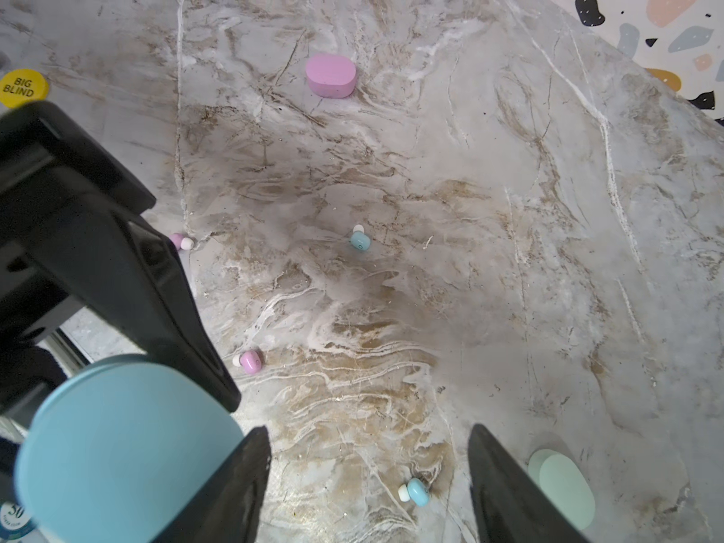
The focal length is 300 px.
How far ahead of the fingertips, along the gripper's axis, is the pink case at <331, 72>? Round it. Reply in plain English.
Answer: 0.35 meters along the approach axis.
Using the camera on the wrist, should the hand be nudged up or down to point right at the pink case at <331, 72>? Reply in plain English.
Answer: That's a move up.
Could you tell me how far to the left or right the pink case at <331, 72> is from the fingers? Round it. Reply in plain English.
Answer: Approximately 0.05 meters left.
